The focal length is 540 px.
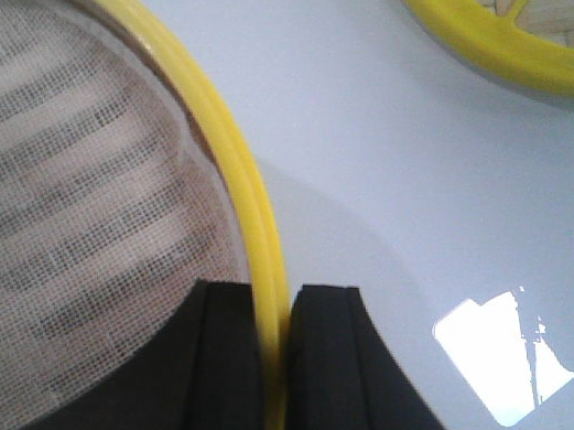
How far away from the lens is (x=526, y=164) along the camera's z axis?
0.25m

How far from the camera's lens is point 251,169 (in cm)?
11.1

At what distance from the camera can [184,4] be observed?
259 millimetres

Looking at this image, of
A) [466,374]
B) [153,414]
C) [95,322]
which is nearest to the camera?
[153,414]

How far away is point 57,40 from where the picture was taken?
15.5 centimetres

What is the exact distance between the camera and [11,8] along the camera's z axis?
0.15 metres

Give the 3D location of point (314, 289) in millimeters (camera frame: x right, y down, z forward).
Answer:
(6, 16, 114)

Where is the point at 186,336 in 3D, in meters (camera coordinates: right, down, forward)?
(-0.017, 0.021, 0.092)

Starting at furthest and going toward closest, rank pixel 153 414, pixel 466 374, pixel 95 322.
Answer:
1. pixel 466 374
2. pixel 95 322
3. pixel 153 414

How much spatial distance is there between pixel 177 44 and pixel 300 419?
80 millimetres

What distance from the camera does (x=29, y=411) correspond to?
150mm

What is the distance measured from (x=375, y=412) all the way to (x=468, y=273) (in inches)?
7.20

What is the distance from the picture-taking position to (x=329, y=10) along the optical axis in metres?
0.26

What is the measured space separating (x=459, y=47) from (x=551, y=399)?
0.529ft

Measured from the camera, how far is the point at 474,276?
0.25 metres

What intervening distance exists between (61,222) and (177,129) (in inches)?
1.73

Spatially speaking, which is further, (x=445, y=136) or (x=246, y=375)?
(x=445, y=136)

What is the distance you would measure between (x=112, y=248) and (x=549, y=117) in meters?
0.21

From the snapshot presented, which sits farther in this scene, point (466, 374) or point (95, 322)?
point (466, 374)

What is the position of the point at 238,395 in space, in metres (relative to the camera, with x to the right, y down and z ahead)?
(-0.007, 0.027, 0.081)

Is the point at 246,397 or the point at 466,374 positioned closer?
the point at 246,397

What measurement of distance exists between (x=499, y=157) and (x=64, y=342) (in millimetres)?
201

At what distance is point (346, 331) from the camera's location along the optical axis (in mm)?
99
